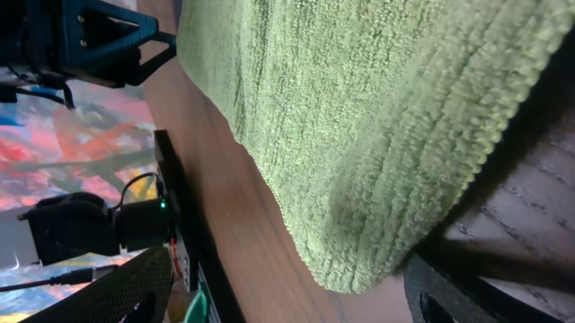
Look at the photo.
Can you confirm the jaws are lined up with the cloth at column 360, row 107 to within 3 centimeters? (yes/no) No
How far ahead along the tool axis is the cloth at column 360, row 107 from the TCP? Approximately 3.2 centimeters
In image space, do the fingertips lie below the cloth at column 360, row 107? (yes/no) Yes
